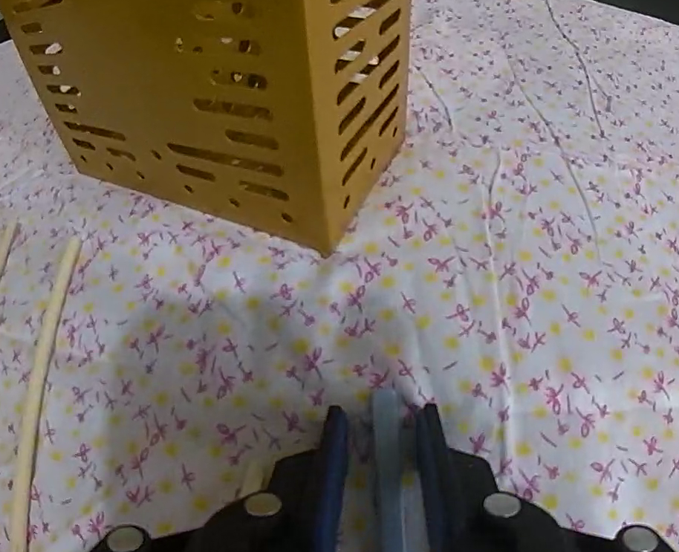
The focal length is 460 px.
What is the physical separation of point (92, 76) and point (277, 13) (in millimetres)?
89

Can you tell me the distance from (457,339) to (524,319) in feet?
0.077

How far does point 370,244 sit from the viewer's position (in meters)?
0.159

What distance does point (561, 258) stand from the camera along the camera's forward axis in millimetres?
147

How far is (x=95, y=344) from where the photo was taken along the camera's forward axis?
0.145 metres

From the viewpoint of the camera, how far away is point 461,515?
0.069 meters

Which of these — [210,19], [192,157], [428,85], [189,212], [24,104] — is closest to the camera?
[210,19]

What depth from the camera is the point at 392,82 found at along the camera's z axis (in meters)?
0.157

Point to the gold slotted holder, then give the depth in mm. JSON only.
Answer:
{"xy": [200, 58], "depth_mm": 115}

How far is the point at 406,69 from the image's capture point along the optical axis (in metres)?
0.166

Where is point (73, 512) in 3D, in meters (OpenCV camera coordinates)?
(-0.085, 0.071, 0.111)

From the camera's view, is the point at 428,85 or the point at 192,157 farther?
the point at 428,85

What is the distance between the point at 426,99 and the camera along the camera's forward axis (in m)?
0.208

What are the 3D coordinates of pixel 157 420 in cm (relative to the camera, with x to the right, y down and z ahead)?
(-5.7, 4.4, 12.8)

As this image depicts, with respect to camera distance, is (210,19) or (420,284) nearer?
(210,19)

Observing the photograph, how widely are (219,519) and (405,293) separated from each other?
9.6 centimetres

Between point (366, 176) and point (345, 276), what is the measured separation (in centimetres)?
4.0

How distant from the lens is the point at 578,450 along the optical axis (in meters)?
0.109
